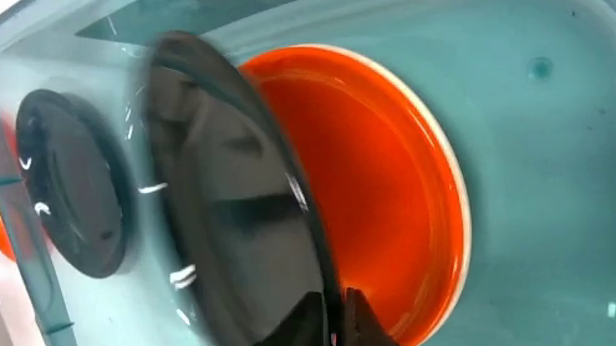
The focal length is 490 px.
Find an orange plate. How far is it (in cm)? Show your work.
Location: (387, 172)
Endpoints: (317, 45), (444, 319)
Span in pixels = √((444 − 317)² + (319 − 45)²) = 302 px
Real span ≈ 12.2 cm
Distance = focal length × real span ÷ span in pixels = 490 × 12.2 ÷ 302 = 19.8 cm
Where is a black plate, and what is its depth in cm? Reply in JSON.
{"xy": [232, 222], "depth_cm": 19.7}
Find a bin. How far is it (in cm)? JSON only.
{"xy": [574, 184], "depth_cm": 18.1}
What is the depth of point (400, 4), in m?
0.190
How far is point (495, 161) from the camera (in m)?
0.195
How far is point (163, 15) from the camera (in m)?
0.201
